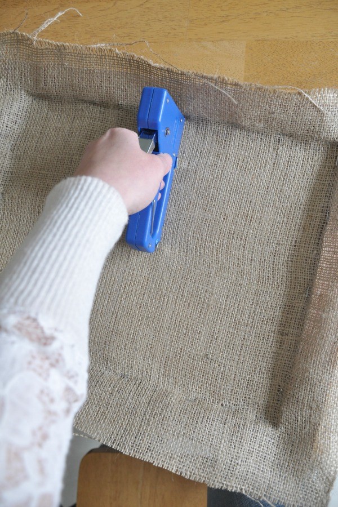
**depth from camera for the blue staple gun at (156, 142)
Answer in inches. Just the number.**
26.3

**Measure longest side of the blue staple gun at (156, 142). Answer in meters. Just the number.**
0.175

